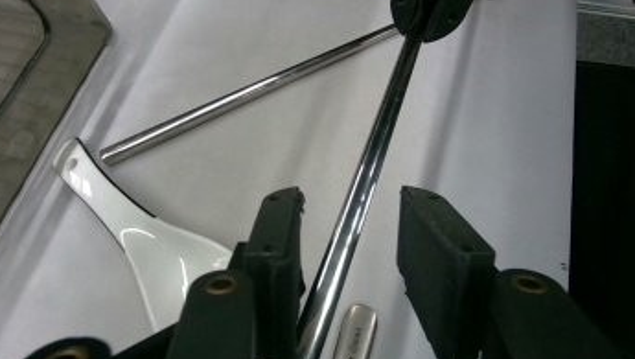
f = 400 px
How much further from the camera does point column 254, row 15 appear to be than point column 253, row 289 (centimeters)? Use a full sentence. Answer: Depth-wise, point column 254, row 15 exceeds point column 253, row 289 by 15.3 centimetres.
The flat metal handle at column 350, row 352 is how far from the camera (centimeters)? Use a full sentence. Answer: In this image, the depth of the flat metal handle at column 350, row 352 is roughly 14.8 centimetres.
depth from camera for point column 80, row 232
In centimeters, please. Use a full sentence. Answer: In this image, the depth of point column 80, row 232 is roughly 17.5 centimetres.
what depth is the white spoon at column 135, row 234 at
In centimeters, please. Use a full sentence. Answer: In camera coordinates, the white spoon at column 135, row 234 has a depth of 16.0 centimetres.
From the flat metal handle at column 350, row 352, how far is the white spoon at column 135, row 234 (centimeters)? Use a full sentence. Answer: A string stretched from the flat metal handle at column 350, row 352 to the white spoon at column 135, row 234 would measure 9.7 centimetres.
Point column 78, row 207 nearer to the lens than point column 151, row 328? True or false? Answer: false
